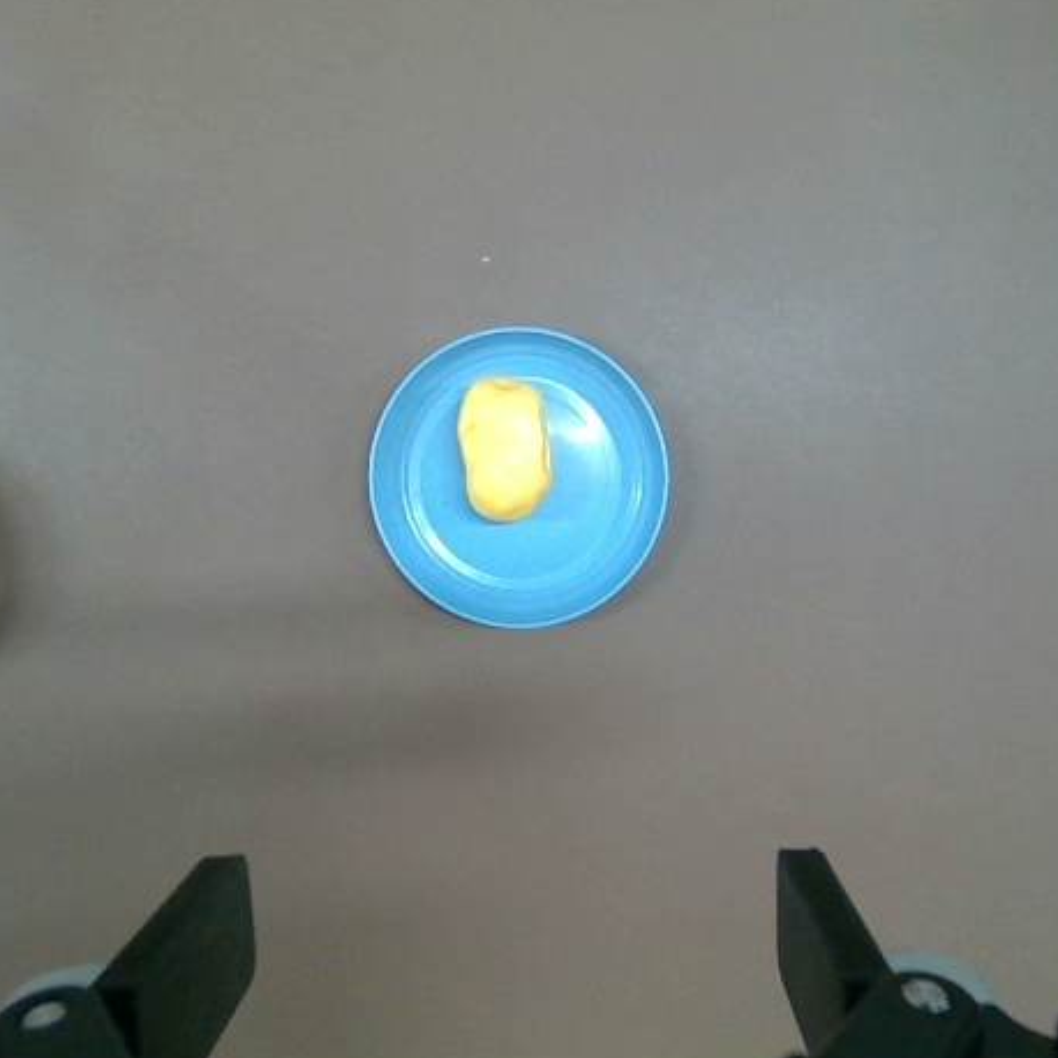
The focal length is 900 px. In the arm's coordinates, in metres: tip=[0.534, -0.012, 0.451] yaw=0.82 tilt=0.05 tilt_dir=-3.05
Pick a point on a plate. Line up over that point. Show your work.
Plate: at (539, 571)
Where the gripper would land: (575, 576)
Gap right in the image ~ -0.024 m
Gap up in the image ~ 0.002 m
Image right, in the arm's axes = (cos(yaw), sin(yaw)) = (cos(0.82), sin(0.82)) = (0.682, 0.731)
Image up, in the arm's axes = (-sin(yaw), cos(yaw)) = (-0.731, 0.682)
Move = gap right * image right + gap up * image up = -0.024 * (0.682, 0.731) + 0.002 * (-0.731, 0.682) = (-0.018, -0.016) m
Target = tip + move = (0.534, -0.012) + (-0.018, -0.016) = (0.516, -0.028) m
Length of the move = sqrt((-0.018)**2 + (-0.016)**2) = 0.024 m
Already lined up (within 0.02 m)? 0.024 >= 0.02, so no
